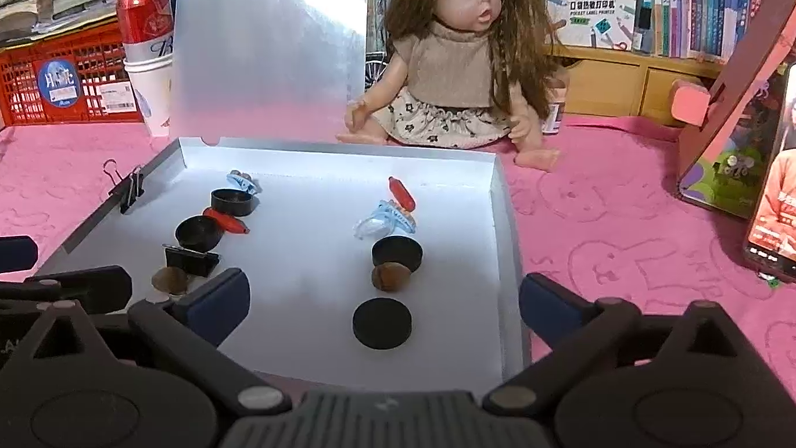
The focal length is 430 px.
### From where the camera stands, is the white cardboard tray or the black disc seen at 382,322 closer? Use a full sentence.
Between the white cardboard tray and the black disc seen at 382,322, the one more in the foreground is the black disc.

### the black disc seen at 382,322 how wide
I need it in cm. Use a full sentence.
The black disc seen at 382,322 has a width of 3.3 cm.

